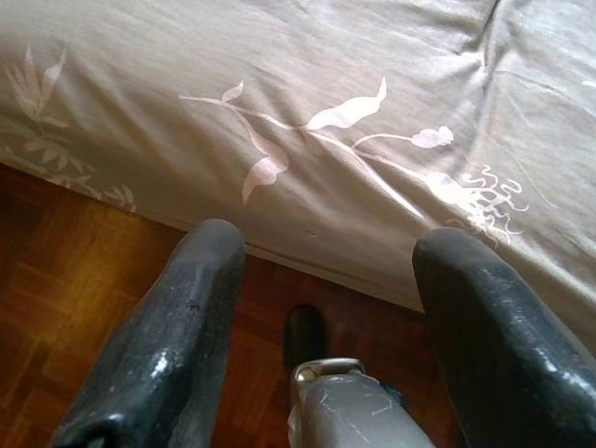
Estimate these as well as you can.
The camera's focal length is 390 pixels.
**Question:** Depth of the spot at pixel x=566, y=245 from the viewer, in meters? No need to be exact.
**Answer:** About 0.25 meters from the camera.

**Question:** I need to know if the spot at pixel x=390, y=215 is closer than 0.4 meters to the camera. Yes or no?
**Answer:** yes

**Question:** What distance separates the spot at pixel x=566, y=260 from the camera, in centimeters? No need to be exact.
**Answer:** Roughly 25 centimeters from the viewpoint.

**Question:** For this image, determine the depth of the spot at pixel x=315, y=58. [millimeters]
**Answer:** Looks like 256 millimeters.

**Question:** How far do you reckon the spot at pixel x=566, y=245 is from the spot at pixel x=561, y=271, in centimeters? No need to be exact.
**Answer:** About 2 centimeters.

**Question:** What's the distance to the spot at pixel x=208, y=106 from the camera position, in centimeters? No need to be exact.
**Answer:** Close to 27 centimeters.

